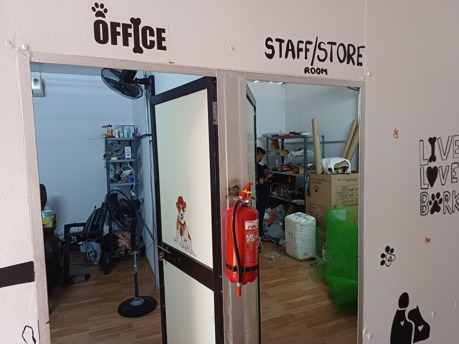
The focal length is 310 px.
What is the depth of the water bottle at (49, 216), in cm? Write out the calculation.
Edge pixels: (47, 202), (49, 227)
True size ~ 28.0 cm
Apparent size = sqrt((49 - 47)**2 + (227 - 202)**2) = 25 px
Depth = focal length * true size / apparent size = 310 * 28.0 / 25 = 347.2 cm
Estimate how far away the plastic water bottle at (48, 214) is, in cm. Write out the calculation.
Edge pixels: (47, 202), (49, 227)
True size ~ 27.9 cm
Apparent size = sqrt((49 - 47)**2 + (227 - 202)**2) = 25 px
Depth = focal length * true size / apparent size = 310 * 27.9 / 25 = 346.0 cm
